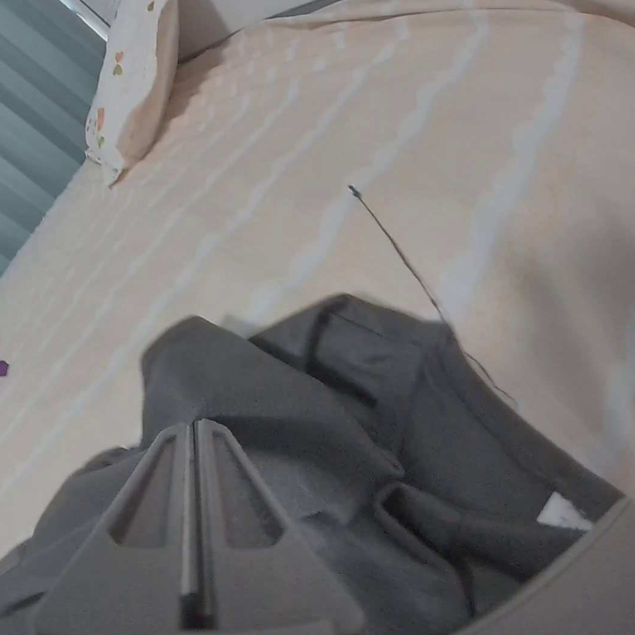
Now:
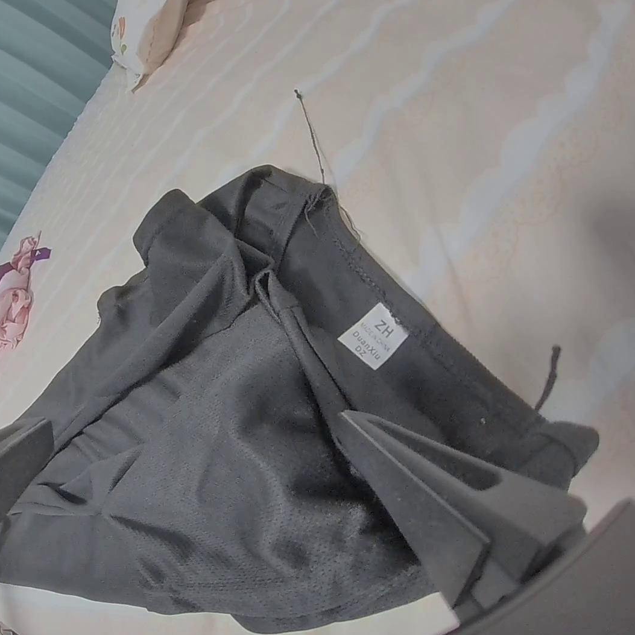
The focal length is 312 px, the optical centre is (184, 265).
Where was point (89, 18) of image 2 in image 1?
[64, 113]
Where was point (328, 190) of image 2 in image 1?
[448, 332]
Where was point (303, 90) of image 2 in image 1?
[359, 185]
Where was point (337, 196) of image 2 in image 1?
[458, 338]
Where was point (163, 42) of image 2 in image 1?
[145, 135]
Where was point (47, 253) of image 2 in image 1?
[5, 369]
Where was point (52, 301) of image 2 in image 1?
[9, 436]
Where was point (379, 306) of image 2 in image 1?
[555, 497]
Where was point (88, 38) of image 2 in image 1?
[61, 133]
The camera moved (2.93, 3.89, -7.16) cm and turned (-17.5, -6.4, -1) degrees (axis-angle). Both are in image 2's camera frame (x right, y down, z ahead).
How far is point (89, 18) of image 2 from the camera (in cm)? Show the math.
Same point in image 1: (64, 113)
Lens distortion: too large to triangulate
Depth ≈ 116.7 cm
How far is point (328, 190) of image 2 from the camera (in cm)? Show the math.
Same point in image 1: (448, 332)
Lens distortion: too large to triangulate
Depth ≈ 15.5 cm
